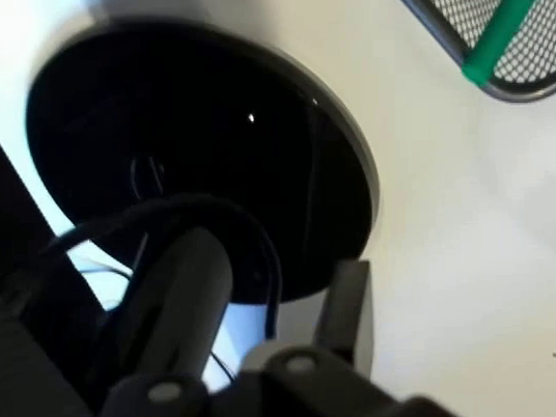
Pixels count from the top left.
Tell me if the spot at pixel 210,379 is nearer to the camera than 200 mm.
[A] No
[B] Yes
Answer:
[A] No
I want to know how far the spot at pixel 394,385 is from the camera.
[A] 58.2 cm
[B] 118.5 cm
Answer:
[A] 58.2 cm
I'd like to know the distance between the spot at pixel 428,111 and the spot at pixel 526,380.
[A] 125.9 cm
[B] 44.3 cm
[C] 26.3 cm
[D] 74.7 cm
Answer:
[C] 26.3 cm
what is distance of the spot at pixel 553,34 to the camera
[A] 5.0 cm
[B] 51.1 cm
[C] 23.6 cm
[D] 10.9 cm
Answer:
[C] 23.6 cm
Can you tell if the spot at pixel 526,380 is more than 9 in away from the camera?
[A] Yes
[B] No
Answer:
[A] Yes
